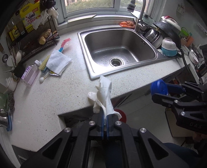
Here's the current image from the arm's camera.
Operator: How far does the crumpled white tissue at (103,95) lie from the point of view of this shot, in inches? Digits only.
Robot: 5.0
Operator: Which is closest to the camera between the folded white cloth at (58,62) and the lid at (159,87)?
Robot: lid
Operator: Along the viewing direction, how far away is the speckled counter at (51,93), in inches? Digits only.
Robot: 9.4
Operator: Please compute the straight-line distance between the steel sink at (120,51) and the crumpled white tissue at (103,95). Answer in inches. Digits only.
Robot: 22.2
Operator: Compute the depth of the steel sink at (120,51) in camera coordinates. Answer in inches. Digits only.
Robot: 23.1
Operator: What's the camera's distance to the spot at pixel (103,44), in inches? Digits only.
Robot: 21.0
